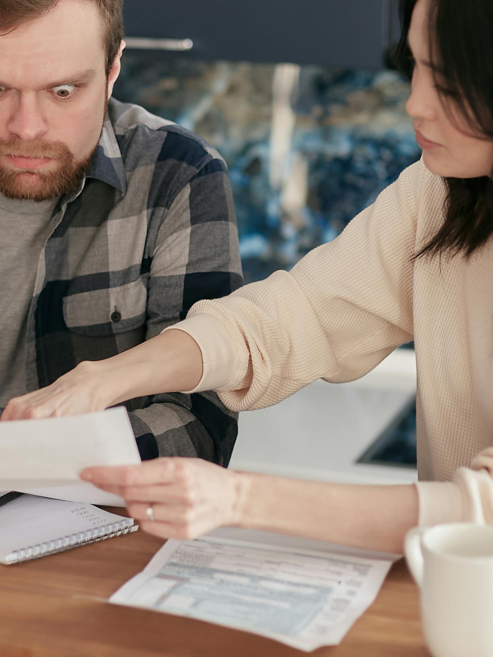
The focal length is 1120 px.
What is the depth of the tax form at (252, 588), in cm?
104.3
